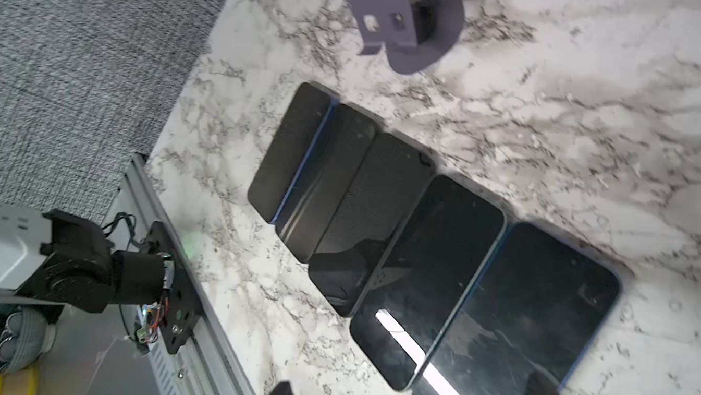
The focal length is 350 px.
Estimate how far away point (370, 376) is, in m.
0.279
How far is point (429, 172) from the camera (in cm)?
27.9
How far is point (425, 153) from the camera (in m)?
0.298
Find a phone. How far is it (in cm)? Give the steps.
Position in the image: (420, 282)
Endpoints: (372, 362), (475, 193)
Apparent size = √((475 − 372)² + (362 − 193)²) = 198 px
True size ≈ 14.4 cm
Distance = focal length × true size ÷ apparent size = 350 × 14.4 ÷ 198 = 25.5 cm
